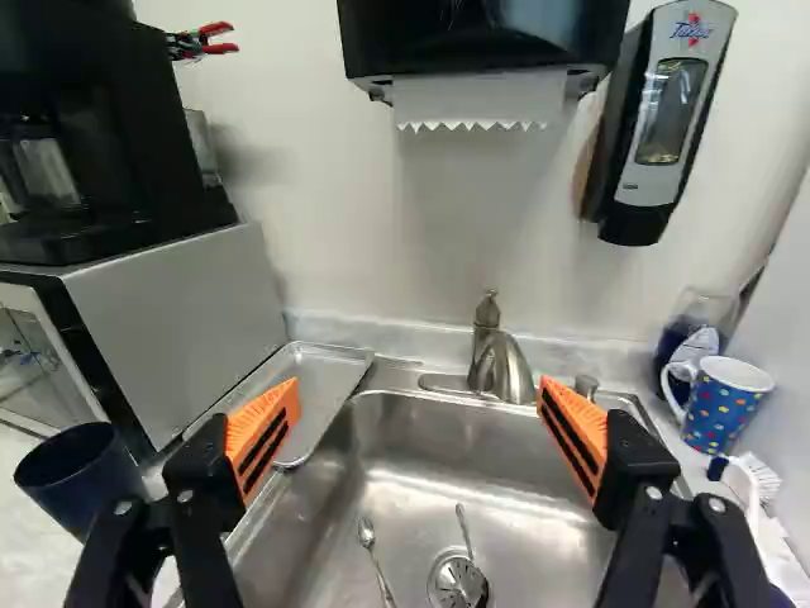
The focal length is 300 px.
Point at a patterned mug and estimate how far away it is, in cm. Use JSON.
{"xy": [729, 389], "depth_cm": 40.7}
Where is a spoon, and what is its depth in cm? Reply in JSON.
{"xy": [367, 537], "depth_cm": 54.6}
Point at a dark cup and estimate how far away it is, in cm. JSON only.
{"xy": [103, 471], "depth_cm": 29.5}
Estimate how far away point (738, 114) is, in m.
0.409
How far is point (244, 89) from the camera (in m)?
0.556
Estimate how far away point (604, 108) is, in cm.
44.5
